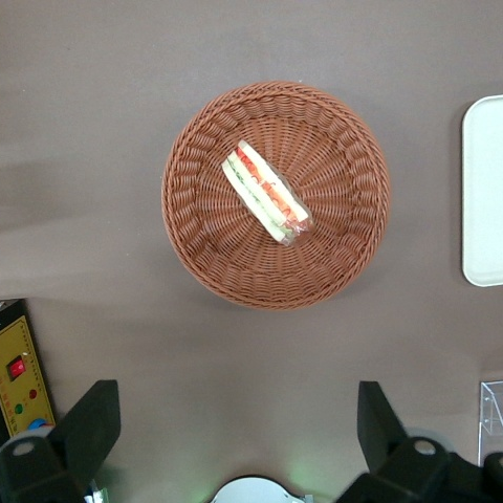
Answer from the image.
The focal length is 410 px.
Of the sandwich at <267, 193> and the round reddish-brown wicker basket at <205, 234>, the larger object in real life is the round reddish-brown wicker basket.
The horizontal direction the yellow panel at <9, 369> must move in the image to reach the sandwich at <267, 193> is right.
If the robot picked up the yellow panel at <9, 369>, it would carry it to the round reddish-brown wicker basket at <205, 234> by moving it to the right in the frame.
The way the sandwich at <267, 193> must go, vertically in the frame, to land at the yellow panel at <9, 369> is down.
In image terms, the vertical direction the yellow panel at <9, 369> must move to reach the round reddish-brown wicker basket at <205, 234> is up.
